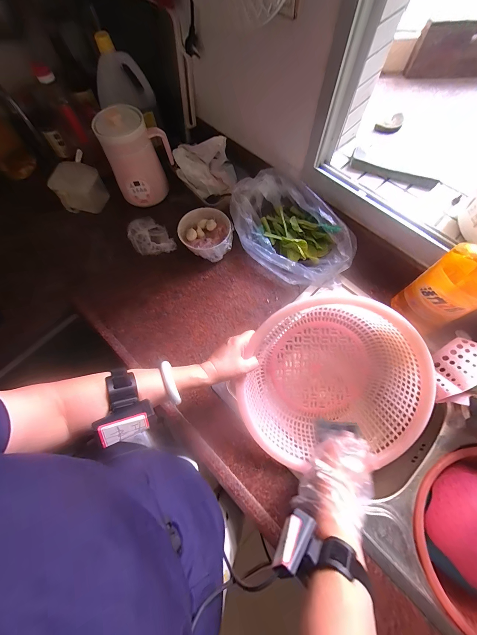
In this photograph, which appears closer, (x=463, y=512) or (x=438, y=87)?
(x=463, y=512)

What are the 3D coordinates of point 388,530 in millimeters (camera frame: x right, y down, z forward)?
(258, 365, 448)

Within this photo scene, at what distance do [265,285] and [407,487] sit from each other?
483 mm

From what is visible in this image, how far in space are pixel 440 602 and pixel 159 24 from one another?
1.396 m

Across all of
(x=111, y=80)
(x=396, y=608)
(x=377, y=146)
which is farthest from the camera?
(x=377, y=146)

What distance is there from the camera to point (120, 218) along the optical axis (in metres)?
0.682

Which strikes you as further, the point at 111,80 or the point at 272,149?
the point at 272,149

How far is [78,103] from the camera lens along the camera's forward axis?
68.7 cm

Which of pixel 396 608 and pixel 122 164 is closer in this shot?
pixel 396 608

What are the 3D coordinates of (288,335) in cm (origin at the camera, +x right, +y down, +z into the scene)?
(10.4, 3.7, 54.0)

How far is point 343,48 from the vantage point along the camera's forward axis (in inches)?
15.08

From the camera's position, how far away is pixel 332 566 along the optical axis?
297mm

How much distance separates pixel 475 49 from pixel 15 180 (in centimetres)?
132.3

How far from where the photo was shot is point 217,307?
599mm

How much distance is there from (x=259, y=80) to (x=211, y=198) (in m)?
0.311

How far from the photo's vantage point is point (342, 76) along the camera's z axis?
43.1cm

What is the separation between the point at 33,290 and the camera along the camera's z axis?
2.545ft

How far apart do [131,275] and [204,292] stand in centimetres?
18.4

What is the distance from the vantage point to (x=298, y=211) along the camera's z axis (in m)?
0.648

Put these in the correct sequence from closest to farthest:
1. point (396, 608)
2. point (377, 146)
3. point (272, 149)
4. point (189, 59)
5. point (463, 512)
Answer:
1. point (396, 608)
2. point (463, 512)
3. point (189, 59)
4. point (377, 146)
5. point (272, 149)

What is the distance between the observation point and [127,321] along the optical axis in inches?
23.03

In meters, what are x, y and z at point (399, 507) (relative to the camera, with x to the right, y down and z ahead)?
(0.288, 0.340, 0.466)

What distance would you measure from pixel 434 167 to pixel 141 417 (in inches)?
36.18
